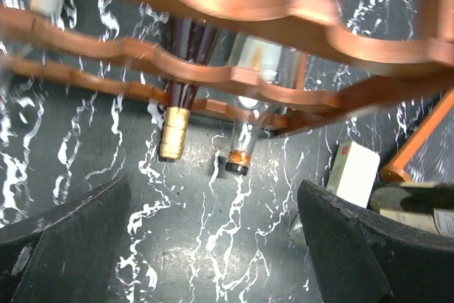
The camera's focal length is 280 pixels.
fingers to the wine bottle at (x=450, y=210) forward along the tool axis: 6.1 cm
distance, fingertips to the rack at (x=419, y=66): 15.2 cm
the gold foil cap at (x=178, y=114) forward separation from the gripper tips along the gripper's axis: 17.2 cm
left/right shift for the wine bottle at (x=450, y=210): 25.8 cm to the right
sideways offset of the gold foil cap at (x=178, y=114) from fingertips: 4.5 cm to the left
